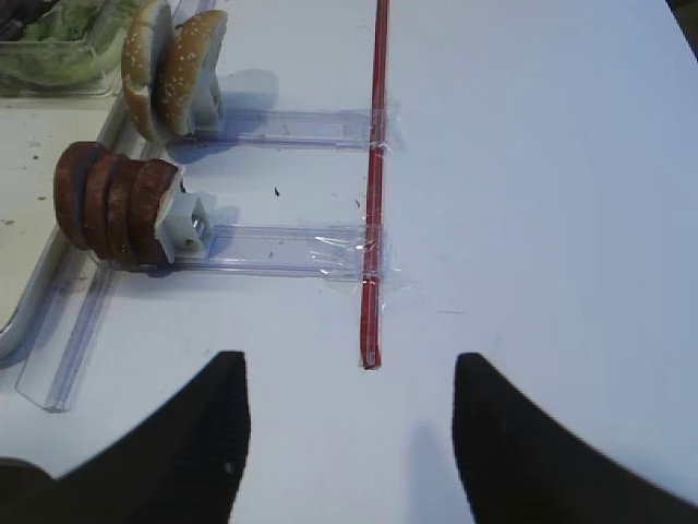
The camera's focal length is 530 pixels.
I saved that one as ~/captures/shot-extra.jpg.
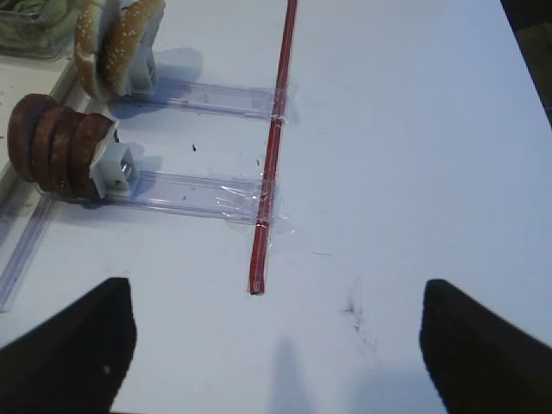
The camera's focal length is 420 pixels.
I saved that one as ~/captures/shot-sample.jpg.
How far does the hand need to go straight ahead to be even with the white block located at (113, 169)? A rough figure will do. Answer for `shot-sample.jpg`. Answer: around 190 mm
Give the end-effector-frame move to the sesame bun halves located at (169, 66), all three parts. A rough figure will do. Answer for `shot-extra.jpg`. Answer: left 112 mm; up 55 mm; forward 254 mm
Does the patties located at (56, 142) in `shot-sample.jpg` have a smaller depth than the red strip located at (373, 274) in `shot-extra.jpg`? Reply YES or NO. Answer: YES
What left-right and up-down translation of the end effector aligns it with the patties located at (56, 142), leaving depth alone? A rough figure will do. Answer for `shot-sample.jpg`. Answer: left 148 mm; up 1 mm
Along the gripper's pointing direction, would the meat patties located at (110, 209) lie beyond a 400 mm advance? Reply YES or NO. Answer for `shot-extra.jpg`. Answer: NO
